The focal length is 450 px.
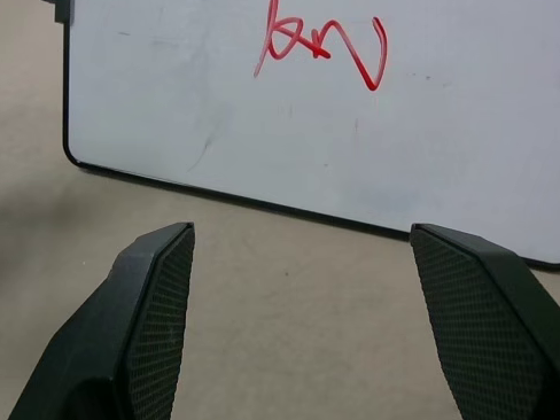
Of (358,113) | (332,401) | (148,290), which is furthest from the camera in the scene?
(358,113)

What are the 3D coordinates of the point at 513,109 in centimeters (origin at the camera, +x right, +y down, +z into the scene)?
(10.5, -4.5, 20.6)

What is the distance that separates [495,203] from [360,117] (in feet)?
0.24

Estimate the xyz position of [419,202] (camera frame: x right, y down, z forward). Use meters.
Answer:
(0.068, -0.004, 0.227)

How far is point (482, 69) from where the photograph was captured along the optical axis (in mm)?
205

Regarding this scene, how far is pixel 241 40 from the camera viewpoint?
231 millimetres

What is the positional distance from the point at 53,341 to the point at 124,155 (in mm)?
218

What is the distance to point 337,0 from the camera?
213 millimetres

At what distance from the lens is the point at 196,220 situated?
0.811 ft

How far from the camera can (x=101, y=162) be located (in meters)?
0.27

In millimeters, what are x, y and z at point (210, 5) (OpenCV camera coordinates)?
(-36, -107, 230)

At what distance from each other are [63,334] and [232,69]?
19.6 cm

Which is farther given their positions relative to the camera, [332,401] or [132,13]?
[132,13]

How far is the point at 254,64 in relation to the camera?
0.23 meters

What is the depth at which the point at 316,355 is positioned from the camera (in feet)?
0.63

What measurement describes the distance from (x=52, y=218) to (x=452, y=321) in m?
0.23

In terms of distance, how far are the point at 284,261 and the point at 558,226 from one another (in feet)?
0.42

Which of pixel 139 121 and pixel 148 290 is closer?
pixel 148 290

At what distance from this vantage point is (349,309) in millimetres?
206

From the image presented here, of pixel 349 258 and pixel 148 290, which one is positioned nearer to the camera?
pixel 148 290

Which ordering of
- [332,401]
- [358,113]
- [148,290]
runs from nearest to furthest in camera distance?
1. [148,290]
2. [332,401]
3. [358,113]

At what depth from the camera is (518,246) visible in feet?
0.72

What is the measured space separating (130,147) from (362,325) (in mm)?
164
